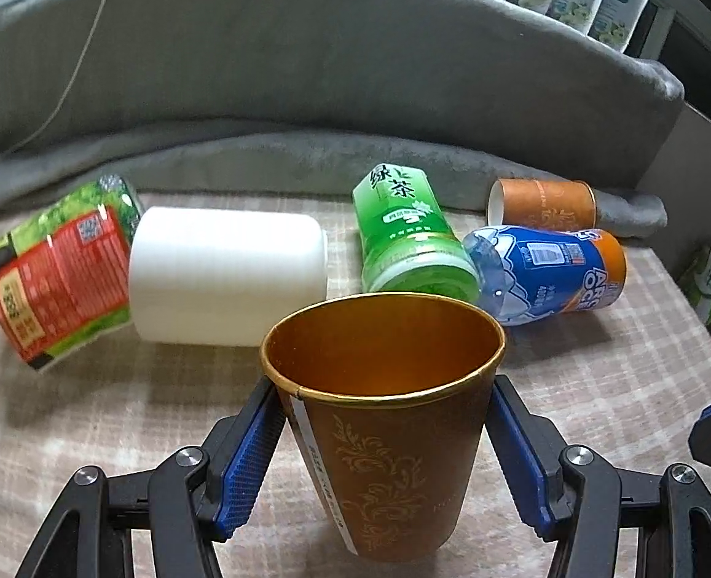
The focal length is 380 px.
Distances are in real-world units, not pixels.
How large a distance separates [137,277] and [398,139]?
9.36 inches

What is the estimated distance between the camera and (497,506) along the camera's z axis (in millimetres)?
158

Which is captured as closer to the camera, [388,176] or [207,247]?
[207,247]

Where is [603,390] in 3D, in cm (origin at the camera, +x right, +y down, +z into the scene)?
(17.0, 7.2, 21.5)

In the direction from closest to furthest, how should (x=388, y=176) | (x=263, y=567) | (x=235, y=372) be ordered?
(x=263, y=567)
(x=235, y=372)
(x=388, y=176)

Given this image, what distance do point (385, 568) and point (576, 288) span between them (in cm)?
19.8

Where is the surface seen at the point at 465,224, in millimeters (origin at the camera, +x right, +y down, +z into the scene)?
(96, -57, 318)

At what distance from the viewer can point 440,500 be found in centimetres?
9.9

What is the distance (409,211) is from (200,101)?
0.213 meters

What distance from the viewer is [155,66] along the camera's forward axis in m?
0.247

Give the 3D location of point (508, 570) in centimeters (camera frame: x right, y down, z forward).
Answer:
(7.0, 13.6, 13.3)

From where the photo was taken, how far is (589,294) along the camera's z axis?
224mm

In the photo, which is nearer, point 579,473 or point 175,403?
point 579,473

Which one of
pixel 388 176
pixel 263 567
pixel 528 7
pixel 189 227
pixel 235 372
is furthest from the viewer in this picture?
pixel 528 7

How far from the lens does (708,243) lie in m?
0.466

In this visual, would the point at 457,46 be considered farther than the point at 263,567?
Yes

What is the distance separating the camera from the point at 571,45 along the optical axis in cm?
25.2

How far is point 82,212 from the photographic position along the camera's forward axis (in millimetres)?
147

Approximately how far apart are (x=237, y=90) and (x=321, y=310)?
24.6cm

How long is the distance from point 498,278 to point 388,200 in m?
0.083

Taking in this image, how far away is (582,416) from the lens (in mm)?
199

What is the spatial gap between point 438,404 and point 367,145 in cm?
26.1

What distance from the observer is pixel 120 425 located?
0.523ft
